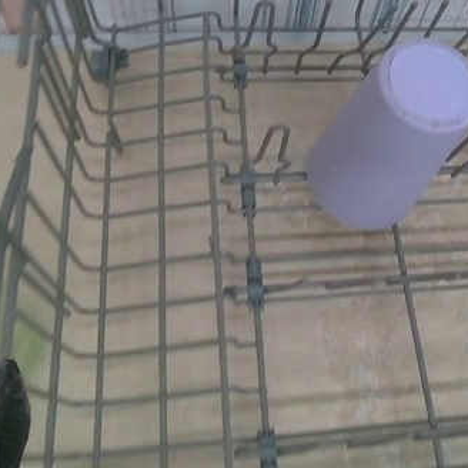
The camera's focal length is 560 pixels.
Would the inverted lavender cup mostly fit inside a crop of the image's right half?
Yes
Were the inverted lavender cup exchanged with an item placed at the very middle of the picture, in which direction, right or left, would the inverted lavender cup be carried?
Left
